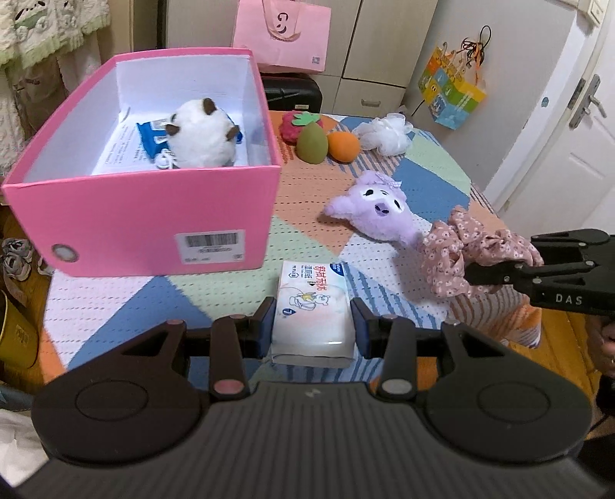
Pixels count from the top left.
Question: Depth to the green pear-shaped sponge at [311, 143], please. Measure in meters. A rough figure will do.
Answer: 0.34

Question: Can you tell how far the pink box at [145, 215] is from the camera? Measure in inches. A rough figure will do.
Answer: 6

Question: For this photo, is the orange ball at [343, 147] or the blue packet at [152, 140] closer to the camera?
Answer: blue packet

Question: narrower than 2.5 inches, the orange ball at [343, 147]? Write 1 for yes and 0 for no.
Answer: 1

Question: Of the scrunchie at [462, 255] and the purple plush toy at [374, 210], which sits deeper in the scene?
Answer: purple plush toy

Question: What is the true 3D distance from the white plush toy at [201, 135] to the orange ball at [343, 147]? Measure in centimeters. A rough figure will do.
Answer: 18

